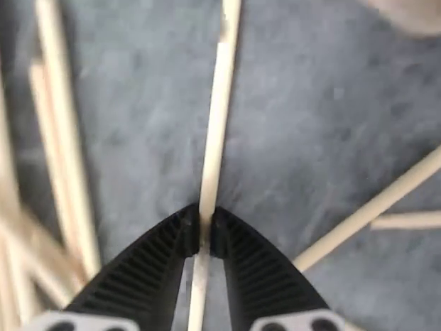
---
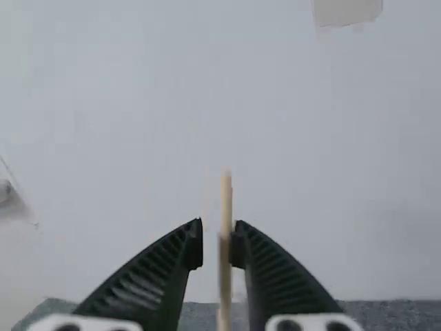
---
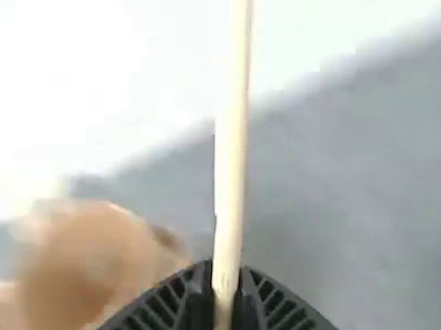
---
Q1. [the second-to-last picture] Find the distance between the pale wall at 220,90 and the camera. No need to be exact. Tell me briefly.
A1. Estimated at 0.34 meters.

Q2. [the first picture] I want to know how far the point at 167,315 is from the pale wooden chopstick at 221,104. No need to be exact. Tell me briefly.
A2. 0.07 meters

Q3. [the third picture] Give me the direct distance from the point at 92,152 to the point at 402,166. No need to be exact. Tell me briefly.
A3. 0.32 meters or so.

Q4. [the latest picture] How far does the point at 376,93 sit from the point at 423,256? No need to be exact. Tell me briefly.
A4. Around 0.18 meters.

